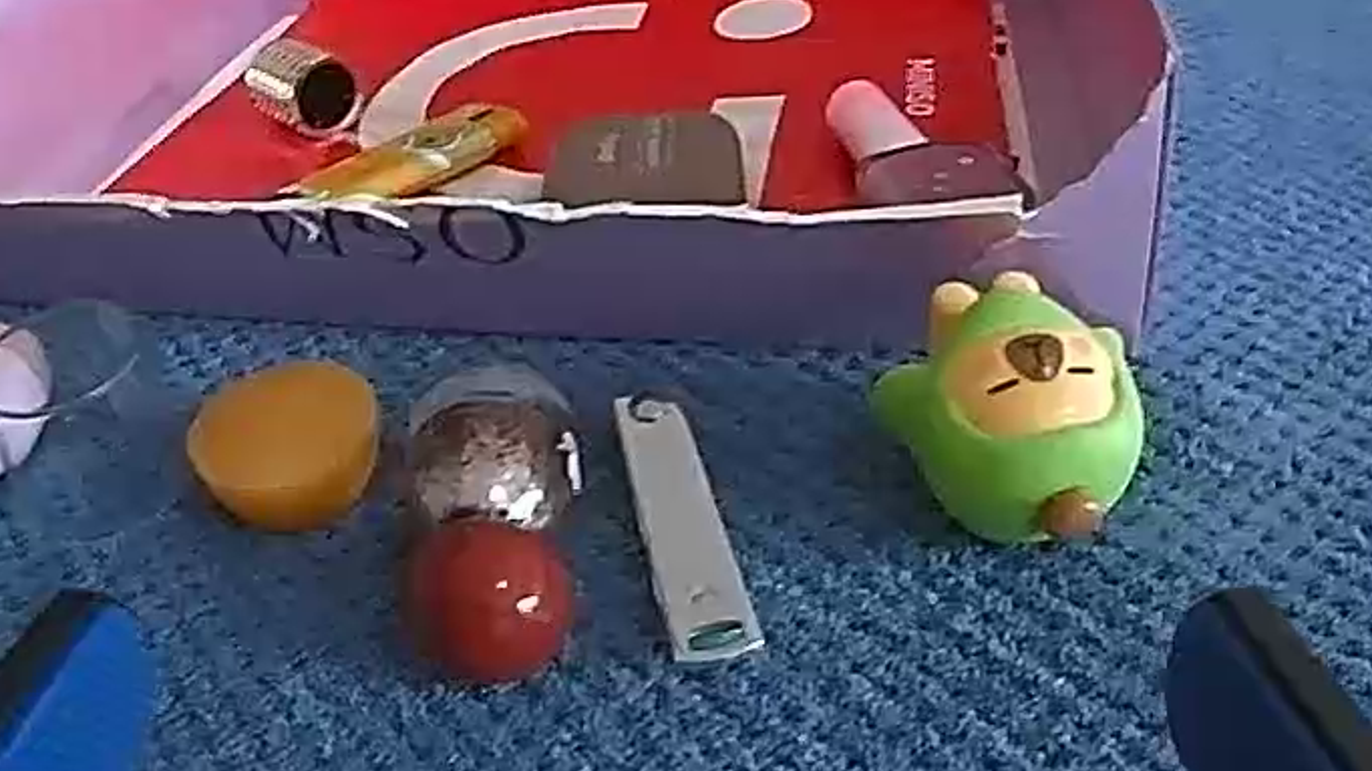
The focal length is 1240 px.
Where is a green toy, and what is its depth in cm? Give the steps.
Pixel: (1014, 415)
Edges: (949, 513), (1079, 316)
Span in the image = √((1079 − 949)² + (513 − 316)²) = 236 px
Physical span ≈ 4.0 cm
Depth = focal length × physical span ÷ span in the image = 1240 × 4.0 ÷ 236 = 21.0 cm
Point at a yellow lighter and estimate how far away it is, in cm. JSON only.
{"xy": [445, 143], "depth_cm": 32.7}
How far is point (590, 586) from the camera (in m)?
0.204
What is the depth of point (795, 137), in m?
0.335
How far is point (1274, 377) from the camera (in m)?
0.232
